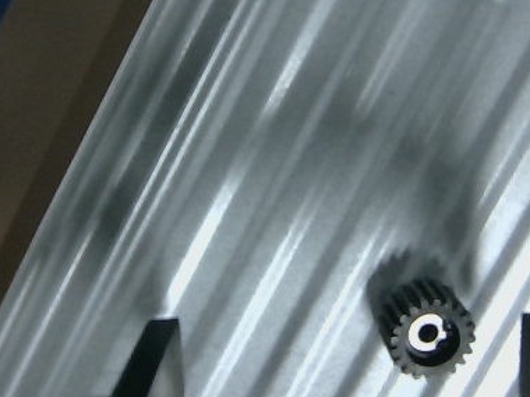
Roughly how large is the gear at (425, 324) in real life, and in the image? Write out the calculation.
Physical size ≈ 2.2 cm
Opposite edges: (407, 283), (446, 372)
Size in pixels = √((446 − 407)² + (372 − 283)²) = 97 px
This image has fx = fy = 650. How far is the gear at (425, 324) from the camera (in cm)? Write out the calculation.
Depth = focal length × physical size ÷ size in pixels = 650 × 2.2 ÷ 97 = 14.7 cm
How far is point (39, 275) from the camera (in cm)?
15.8
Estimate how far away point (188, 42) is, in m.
0.154
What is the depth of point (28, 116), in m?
0.156
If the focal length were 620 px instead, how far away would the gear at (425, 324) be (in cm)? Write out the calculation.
Depth = focal length × physical size ÷ size in pixels = 620 × 2.2 ÷ 97 = 14.1 cm
